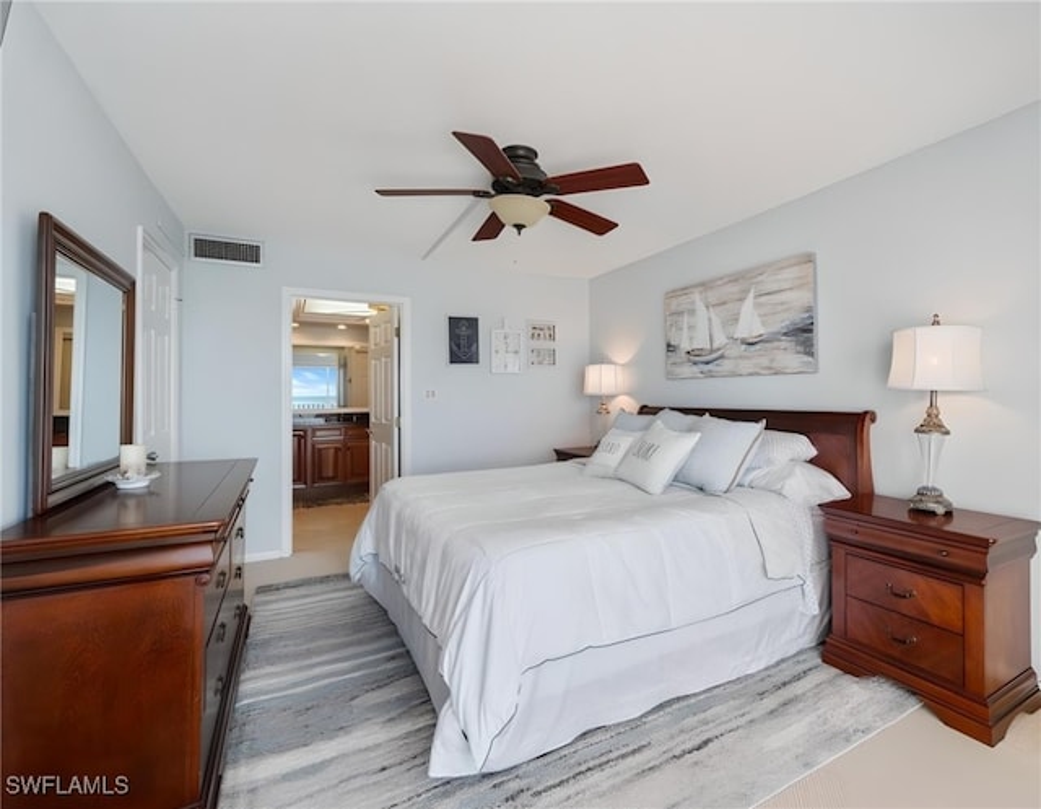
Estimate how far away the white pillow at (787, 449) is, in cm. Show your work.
Edges: (749, 464), (817, 453)
True size ~ 39.4 cm
Size in the image = sqrt((817 - 749)**2 + (464 - 453)**2) = 69 px
Focal length ~ 500 px
Depth = focal length * true size / size in the image = 500 * 39.4 / 69 = 285.5 cm
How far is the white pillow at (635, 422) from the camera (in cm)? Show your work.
Edges: (613, 418), (652, 423)
True size ~ 28.0 cm
Size in the image = sqrt((652 - 613)**2 + (423 - 418)**2) = 39 px
Depth = focal length * true size / size in the image = 500 * 28.0 / 39 = 359.0 cm
